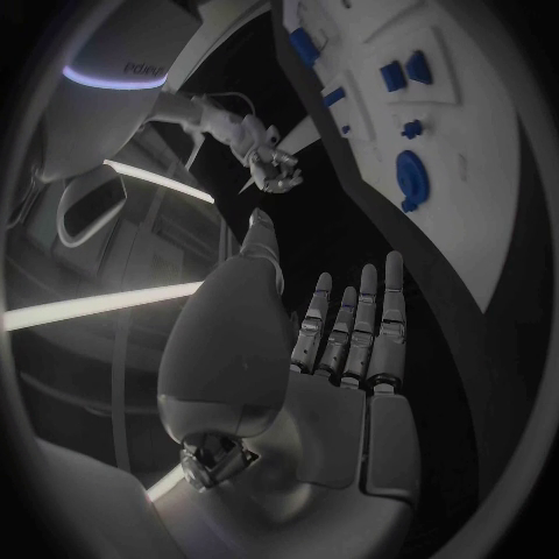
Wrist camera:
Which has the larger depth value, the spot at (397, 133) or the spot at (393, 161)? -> The spot at (393, 161)
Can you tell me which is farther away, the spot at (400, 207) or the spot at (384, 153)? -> The spot at (400, 207)
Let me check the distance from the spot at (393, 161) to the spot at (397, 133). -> 2.3 inches
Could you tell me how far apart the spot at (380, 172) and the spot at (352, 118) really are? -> 4.2 inches
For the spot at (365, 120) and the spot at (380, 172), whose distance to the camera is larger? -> The spot at (380, 172)
